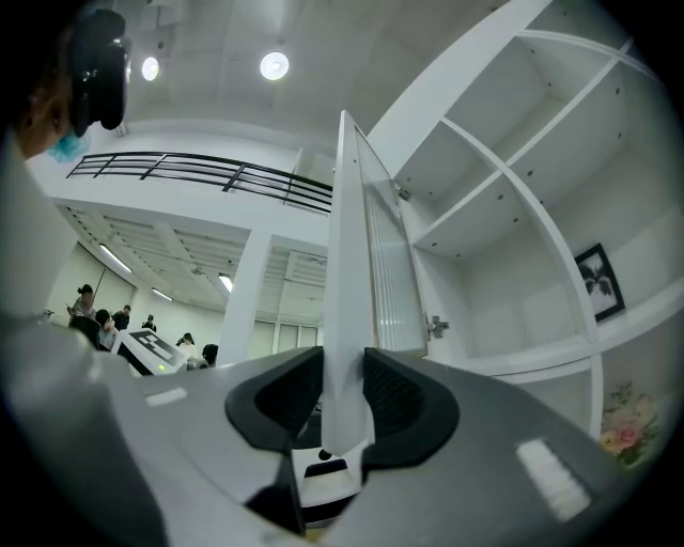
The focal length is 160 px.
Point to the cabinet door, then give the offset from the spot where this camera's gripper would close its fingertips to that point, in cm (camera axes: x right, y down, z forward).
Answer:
(350,247), offset (1.2, -7.1, 2.7)

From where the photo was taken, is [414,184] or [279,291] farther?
[279,291]

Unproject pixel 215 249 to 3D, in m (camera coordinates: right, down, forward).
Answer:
(-1.960, -0.299, 2.063)

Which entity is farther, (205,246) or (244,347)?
(205,246)

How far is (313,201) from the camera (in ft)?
7.177

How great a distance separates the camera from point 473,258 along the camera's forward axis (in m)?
0.433

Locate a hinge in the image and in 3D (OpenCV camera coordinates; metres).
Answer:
(434,325), at (0.190, 0.119, 0.303)

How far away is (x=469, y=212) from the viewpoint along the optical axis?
29.2 cm

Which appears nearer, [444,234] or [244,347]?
[444,234]

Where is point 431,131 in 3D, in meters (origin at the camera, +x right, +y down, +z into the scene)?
(0.275, -0.433, 0.378)

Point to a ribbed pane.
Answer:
(398, 287)

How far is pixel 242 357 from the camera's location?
1002 millimetres

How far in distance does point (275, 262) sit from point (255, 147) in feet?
7.843

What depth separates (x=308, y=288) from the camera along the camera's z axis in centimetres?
310.7

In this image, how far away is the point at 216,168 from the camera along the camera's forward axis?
1743 mm

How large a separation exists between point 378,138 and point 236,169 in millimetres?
2033

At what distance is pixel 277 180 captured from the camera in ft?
6.696

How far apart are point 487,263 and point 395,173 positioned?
0.438 metres

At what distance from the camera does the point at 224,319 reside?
1039 millimetres

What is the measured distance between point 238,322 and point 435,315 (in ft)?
4.294
